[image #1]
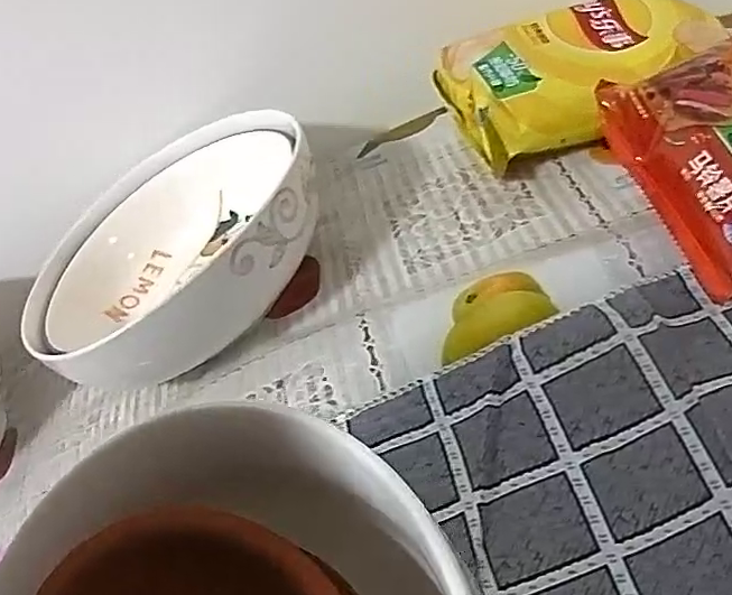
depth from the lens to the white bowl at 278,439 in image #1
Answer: ~4.9 in.
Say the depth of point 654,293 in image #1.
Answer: ~10.8 in.
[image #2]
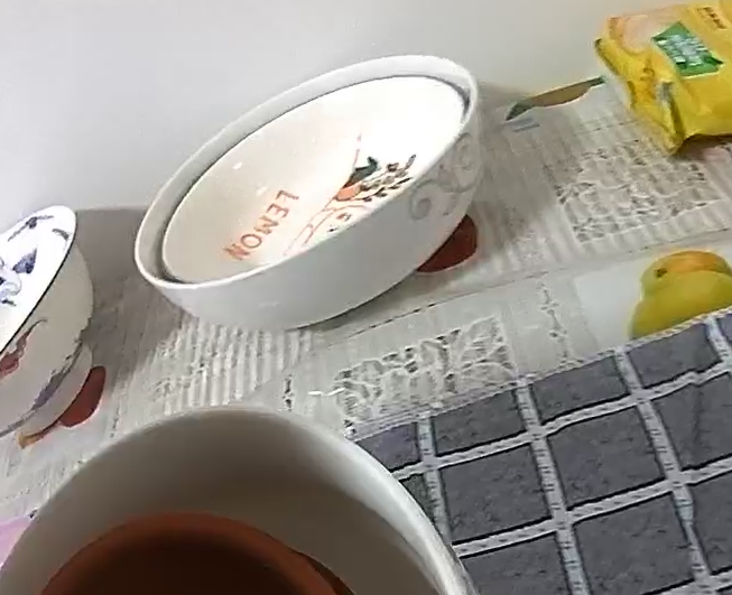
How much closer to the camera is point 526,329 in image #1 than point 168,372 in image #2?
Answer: 4.1 in.
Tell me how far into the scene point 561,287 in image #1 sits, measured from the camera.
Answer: ~11.7 in.
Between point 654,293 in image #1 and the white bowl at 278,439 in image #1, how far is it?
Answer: ~8.0 in.
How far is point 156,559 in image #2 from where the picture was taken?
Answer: ~4.9 in.
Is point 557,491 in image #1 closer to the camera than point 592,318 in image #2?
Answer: Yes.
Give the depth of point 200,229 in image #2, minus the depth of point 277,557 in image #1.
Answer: 11.4 in.
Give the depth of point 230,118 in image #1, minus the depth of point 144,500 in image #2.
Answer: 12.0 in.
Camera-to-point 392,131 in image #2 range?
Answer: ~16.5 in.
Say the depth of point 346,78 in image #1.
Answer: ~18.3 in.
